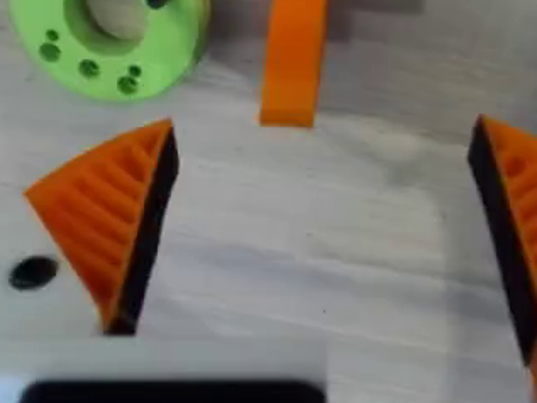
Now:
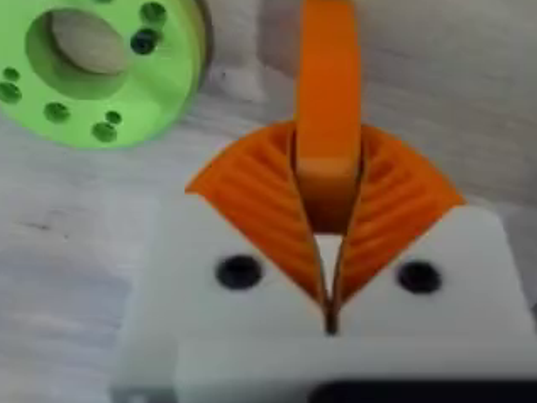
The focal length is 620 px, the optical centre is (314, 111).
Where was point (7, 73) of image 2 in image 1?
[49, 34]
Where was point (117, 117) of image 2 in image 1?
[138, 71]
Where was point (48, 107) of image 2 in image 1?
[81, 64]
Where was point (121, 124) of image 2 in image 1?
[141, 77]
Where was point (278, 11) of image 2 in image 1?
out of view
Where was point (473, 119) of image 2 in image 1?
[446, 69]
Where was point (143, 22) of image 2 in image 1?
out of view
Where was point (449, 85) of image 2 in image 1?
[421, 38]
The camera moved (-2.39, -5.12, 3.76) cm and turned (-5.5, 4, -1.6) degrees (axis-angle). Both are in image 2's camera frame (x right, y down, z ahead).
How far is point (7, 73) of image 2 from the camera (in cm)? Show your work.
Same point in image 1: (49, 34)
Lens distortion: small
Corrected for the turn = (49, 34) rotated by (5.5, -4, 1.6) degrees = (-6, -39)
Parallax in y = -39 − 73 = -112 px
Pixels from centre = -39 − 111 = -150 px
Depth = (focal length × move down − pixels from centre × move ahead) ÷ parallax = (620 × (-5.12) − (-150) × 3.76) ÷ (-112) = (-3174.4 − (-564)) ÷ (-112) = -2610.4 ÷ (-112) = 23.3 cm
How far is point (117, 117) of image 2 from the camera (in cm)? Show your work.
Same point in image 1: (138, 71)
Lens distortion: small
Corrected for the turn = (138, 71) rotated by (5.5, -4, 1.6) degrees = (90, 3)
Parallax in y = 3 − 117 = -114 px
Pixels from centre = 3 − 111 = -108 px
Depth = (focal length × move down − pixels from centre × move ahead) ÷ parallax = (620 × (-5.12) − (-108) × 3.76) ÷ (-114) = (-3174.4 − (-406.08)) ÷ (-114) = -2768.32 ÷ (-114) = 24.3 cm
